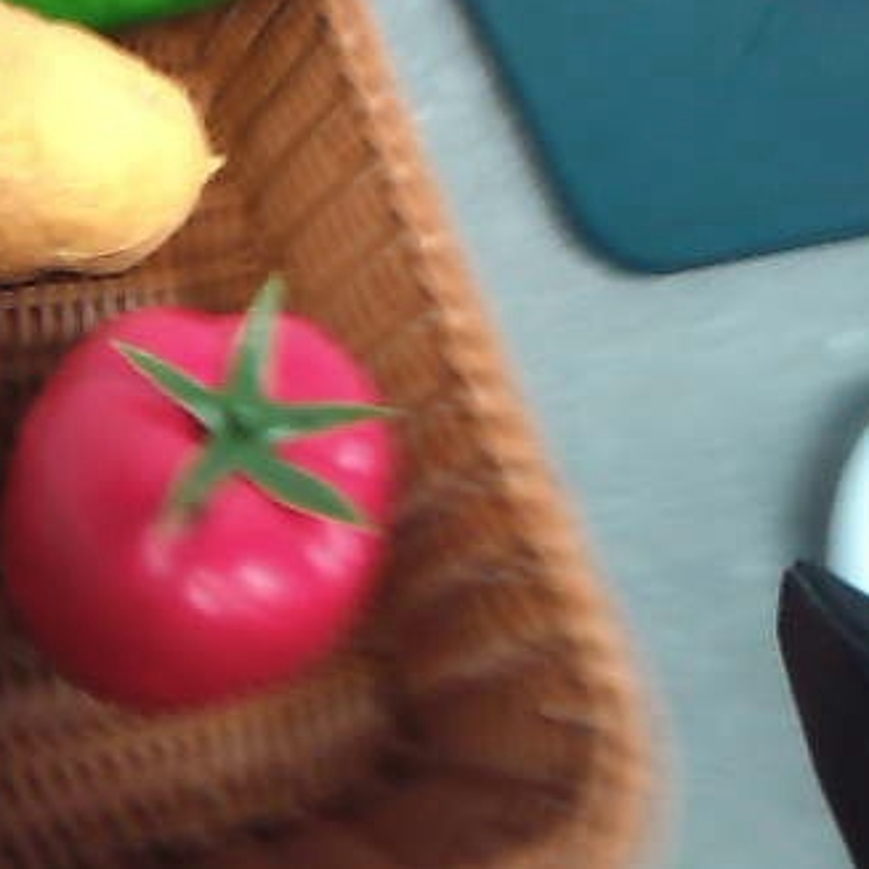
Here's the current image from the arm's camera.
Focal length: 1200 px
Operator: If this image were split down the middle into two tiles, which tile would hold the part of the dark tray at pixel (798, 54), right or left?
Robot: Right
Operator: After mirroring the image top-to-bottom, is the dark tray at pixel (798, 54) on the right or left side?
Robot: Right
